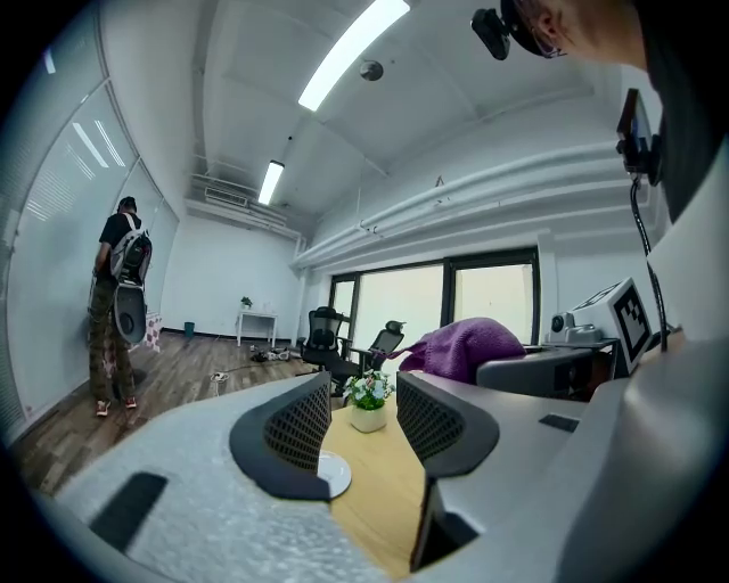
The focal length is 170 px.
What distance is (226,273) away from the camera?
3.306m

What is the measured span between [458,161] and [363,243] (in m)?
1.515

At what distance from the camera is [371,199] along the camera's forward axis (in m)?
2.560

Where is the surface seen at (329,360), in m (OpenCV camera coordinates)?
(-0.442, 0.884, 2.011)

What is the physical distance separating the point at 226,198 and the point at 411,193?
12.123 ft

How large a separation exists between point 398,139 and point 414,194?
2.807 feet

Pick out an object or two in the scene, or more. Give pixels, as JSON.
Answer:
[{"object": "plate", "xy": [334, 474]}]

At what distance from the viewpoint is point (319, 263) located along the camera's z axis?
12.603 ft

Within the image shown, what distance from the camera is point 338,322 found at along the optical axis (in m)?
2.703

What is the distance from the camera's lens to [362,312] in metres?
2.964

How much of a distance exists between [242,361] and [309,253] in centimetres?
221.9

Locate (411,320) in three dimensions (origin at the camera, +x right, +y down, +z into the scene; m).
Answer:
(0.594, 0.414, 2.175)

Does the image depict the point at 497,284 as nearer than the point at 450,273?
Yes

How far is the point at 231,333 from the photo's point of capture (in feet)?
10.939

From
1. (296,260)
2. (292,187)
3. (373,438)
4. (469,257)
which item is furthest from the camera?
(296,260)

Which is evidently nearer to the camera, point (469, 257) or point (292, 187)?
point (469, 257)

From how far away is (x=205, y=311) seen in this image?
2993 millimetres

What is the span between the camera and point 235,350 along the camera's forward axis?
277.8cm
